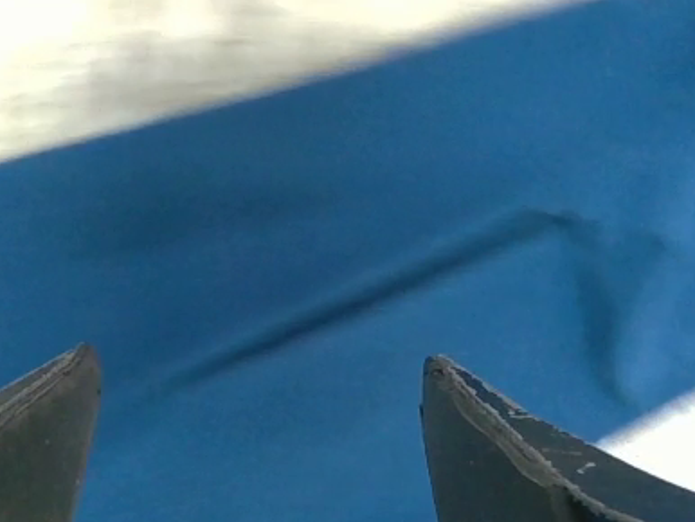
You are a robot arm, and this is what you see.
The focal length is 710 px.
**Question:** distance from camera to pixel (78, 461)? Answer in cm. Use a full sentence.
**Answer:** The distance from the camera to pixel (78, 461) is 13.2 cm.

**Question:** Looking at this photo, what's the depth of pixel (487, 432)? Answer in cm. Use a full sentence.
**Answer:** In this image, the depth of pixel (487, 432) is roughly 10.3 cm.

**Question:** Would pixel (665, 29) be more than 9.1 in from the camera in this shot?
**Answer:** Yep.

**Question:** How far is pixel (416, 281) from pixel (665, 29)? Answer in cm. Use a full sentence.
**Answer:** A string stretched from pixel (416, 281) to pixel (665, 29) would measure 15.0 cm.

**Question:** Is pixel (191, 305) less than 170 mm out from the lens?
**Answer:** Nope.

